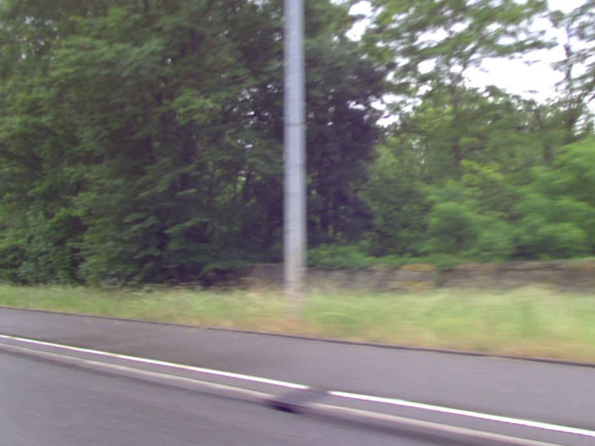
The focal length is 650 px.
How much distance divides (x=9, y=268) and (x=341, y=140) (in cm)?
1655

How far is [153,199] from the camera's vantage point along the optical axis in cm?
1780

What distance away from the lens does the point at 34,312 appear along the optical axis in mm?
16820

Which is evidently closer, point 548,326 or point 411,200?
point 548,326

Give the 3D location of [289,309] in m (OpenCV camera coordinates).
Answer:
(-0.13, 1.46, 11.19)

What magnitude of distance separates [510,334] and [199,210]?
39.8 feet

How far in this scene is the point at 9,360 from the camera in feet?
34.0

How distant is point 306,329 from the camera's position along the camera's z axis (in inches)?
417

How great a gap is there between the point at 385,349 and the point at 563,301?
2908 mm

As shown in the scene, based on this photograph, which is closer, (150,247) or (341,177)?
(150,247)

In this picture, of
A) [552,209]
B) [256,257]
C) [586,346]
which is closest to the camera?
[586,346]

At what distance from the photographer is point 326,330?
10.2 m

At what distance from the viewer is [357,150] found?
20967 mm

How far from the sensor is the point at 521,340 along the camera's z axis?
8221 millimetres

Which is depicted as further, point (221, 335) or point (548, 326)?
point (221, 335)

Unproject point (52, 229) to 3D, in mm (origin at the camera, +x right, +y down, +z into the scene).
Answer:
(-9477, 263, 26018)

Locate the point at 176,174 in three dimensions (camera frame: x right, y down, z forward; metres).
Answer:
(-3.19, -1.24, 17.52)

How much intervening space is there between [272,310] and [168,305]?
3.32 m

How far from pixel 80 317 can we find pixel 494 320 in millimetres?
9579

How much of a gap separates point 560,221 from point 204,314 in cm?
757

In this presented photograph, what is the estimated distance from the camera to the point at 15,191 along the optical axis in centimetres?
3043

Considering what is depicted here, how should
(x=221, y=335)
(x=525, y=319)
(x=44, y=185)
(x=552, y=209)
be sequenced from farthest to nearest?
(x=44, y=185)
(x=552, y=209)
(x=221, y=335)
(x=525, y=319)

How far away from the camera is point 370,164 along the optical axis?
69.3 feet
